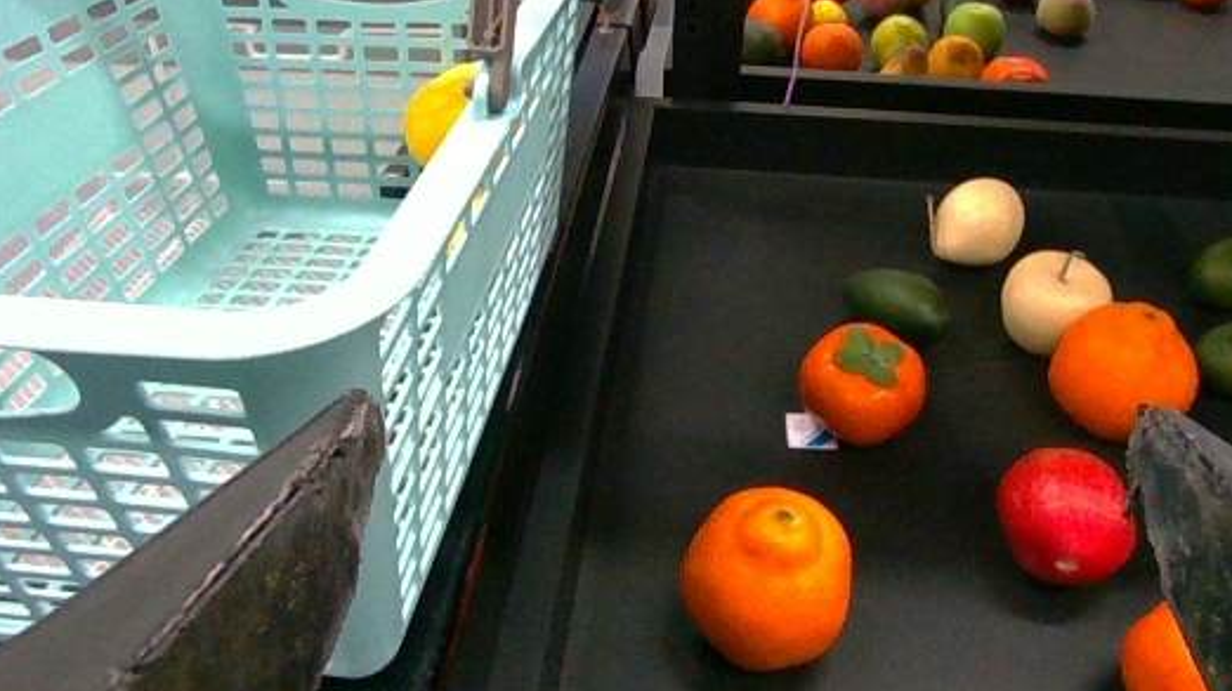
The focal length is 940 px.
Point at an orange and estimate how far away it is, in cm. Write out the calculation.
Location: (763, 581)
Edges: (765, 487), (765, 670)
Size in pixels = 670 - 487 = 183 px
Real size ~ 9.2 cm
Depth = focal length * real size / size in pixels = 940 * 9.2 / 183 = 47.3 cm
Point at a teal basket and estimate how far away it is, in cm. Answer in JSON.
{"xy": [187, 239], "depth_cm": 54.7}
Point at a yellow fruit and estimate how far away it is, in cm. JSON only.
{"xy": [433, 109], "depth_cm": 50.2}
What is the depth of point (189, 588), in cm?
6.8
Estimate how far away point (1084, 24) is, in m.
1.395
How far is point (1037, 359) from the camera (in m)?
0.742
